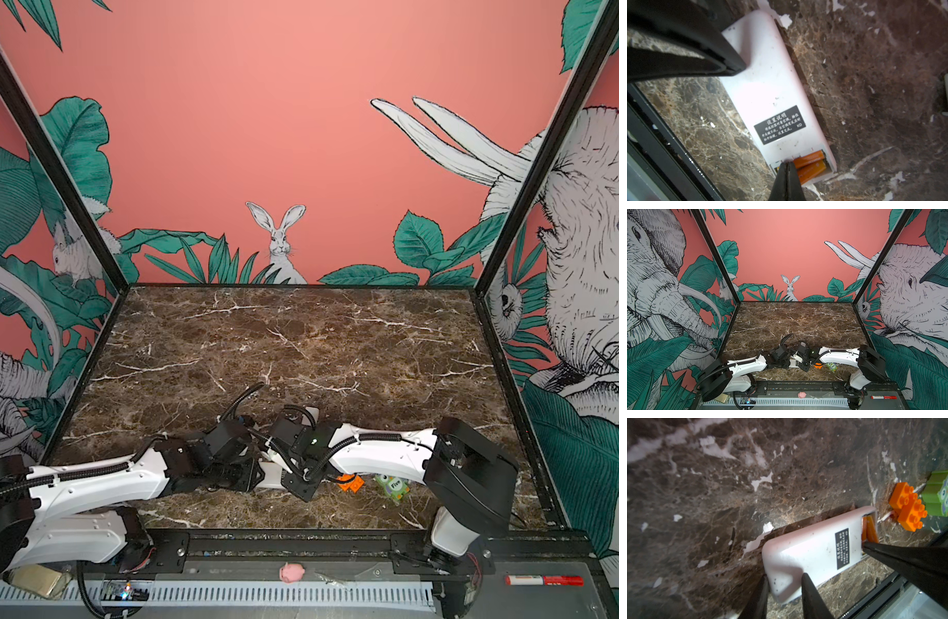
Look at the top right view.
Relative to the end effector, the batteries at <810, 161> falls on the right.
In the wrist view, the vertical jog that puts the tool tip in line with the batteries at <810, 161> is 0.9 centimetres up.
